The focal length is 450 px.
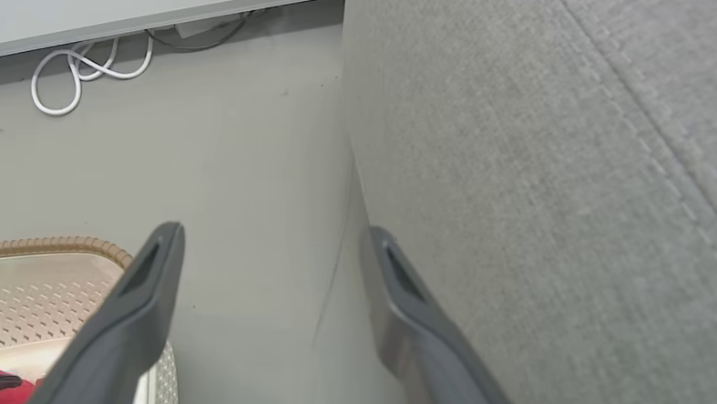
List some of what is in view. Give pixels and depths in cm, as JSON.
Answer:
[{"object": "seat", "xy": [606, 163], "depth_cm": 13.3}, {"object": "floor", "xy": [207, 119], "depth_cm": 59.3}]

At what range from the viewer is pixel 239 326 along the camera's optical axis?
43.0 cm

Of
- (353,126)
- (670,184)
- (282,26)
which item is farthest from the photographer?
(282,26)

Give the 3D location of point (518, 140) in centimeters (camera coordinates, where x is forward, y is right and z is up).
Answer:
(15.7, 5.1, 2.0)

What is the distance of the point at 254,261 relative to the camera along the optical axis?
0.472 meters

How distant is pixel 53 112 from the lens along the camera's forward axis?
0.590 meters

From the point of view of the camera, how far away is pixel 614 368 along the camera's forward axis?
0.120m

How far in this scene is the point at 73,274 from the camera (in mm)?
318

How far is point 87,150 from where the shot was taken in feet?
1.822

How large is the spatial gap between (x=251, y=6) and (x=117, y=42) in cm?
24.4

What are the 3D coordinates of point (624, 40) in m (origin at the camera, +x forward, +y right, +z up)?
(0.142, 0.075, 0.046)

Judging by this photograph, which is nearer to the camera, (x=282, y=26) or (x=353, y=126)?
(x=353, y=126)

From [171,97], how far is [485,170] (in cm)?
56.9

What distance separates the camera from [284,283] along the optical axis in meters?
0.459

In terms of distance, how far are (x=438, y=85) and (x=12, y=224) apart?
1.777 ft

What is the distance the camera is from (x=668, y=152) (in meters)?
0.124

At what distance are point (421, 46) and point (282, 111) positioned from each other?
0.413 metres

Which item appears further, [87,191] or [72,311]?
[87,191]
